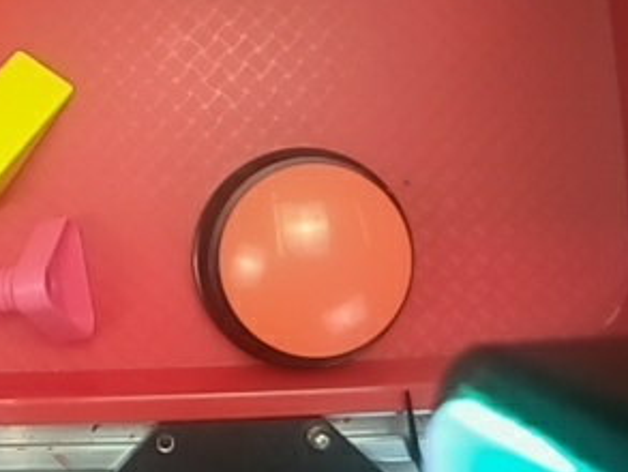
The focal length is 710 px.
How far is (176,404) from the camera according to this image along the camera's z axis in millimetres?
289

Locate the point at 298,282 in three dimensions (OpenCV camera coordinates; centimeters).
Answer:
(-0.5, 1.8, 27.8)

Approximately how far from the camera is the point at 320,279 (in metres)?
0.279

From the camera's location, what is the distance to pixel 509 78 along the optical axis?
33.3cm

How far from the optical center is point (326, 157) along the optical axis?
29.6 cm

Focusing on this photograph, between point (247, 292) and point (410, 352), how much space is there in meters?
0.084

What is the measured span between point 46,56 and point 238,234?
11.7 centimetres

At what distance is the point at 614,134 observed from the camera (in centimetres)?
34.4

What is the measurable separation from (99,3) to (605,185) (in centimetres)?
24.1

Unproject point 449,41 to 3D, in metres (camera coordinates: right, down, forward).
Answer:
(0.061, -0.087, 0.328)

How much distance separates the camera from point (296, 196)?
0.913 feet

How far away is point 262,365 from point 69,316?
0.086 m

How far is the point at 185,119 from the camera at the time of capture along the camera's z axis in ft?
0.992

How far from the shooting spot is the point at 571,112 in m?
0.339

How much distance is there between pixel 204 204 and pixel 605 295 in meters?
0.184

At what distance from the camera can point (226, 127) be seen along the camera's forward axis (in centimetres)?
30.6

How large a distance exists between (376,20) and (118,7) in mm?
114

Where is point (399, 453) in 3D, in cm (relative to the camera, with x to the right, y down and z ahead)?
(3.7, 9.4, 31.9)
